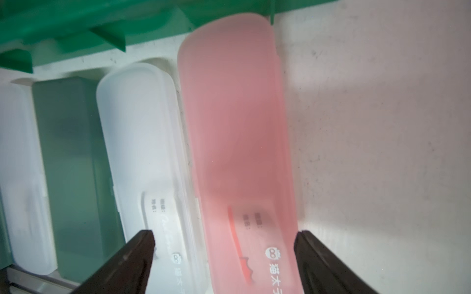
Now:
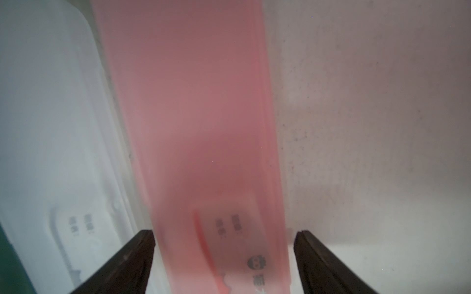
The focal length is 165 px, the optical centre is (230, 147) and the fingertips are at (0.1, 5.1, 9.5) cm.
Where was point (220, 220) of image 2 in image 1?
[246, 215]
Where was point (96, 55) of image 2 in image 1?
[175, 99]
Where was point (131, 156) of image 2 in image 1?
[190, 164]
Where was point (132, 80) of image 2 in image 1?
[195, 115]
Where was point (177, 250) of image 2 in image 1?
[215, 233]
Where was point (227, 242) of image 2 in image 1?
[250, 233]
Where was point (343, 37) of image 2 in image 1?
[349, 84]
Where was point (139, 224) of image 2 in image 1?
[191, 210]
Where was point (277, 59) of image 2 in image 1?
[295, 101]
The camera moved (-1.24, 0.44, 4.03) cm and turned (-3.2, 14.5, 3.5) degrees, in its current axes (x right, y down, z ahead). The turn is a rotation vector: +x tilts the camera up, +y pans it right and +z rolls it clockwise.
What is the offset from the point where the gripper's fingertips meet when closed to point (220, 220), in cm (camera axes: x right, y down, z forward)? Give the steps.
Same point in image 1: (246, 215)
Lens distortion: small
With the camera's turn undone = (246, 215) rotated by (3.2, -14.5, -3.5) degrees = (208, 205)
Disparity in y = 205 − 220 = -15 px
Pixels from centre = 205 − 147 = 58 px
Depth = (focal length × move down − pixels from centre × move ahead) ÷ disparity = (165 × 0.44 − 58 × 4.03) ÷ (-15) = (72.6 − 233.74) ÷ (-15) = -161.14 ÷ (-15) = 10.7 cm
Right of the camera ≈ -0.6 cm
Down from the camera ≈ 4.4 cm
From the fingertips = (right, down, depth) − fingertips = (-0.6, 4.4, 10.7) − (0.1, 5.1, 9.5) = (-0.7, -0.7, 1.2) cm
Would closing now pinch that exact spot? maybe
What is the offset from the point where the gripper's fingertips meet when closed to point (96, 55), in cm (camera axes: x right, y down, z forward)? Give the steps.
Same point in image 1: (175, 99)
Lens distortion: small
With the camera's turn undone = (175, 99) rotated by (3.2, -14.5, -3.5) degrees = (118, 87)
Disparity in y = 87 − 55 = 32 px
Pixels from centre = 87 − 147 = -60 px
Depth = (focal length × move down − pixels from centre × move ahead) ÷ disparity = (165 × 0.44 − (-60) × 4.03) ÷ 32 = (72.6 − (-241.8)) ÷ 32 = 314.4 ÷ 32 = 9.8 cm
Right of the camera ≈ -8.0 cm
Down from the camera ≈ -5.1 cm
From the fingertips = (right, down, depth) − fingertips = (-8.0, -5.1, 9.8) − (0.1, 5.1, 9.5) = (-8.1, -10.2, 0.3) cm
Would closing now pinch that exact spot? no
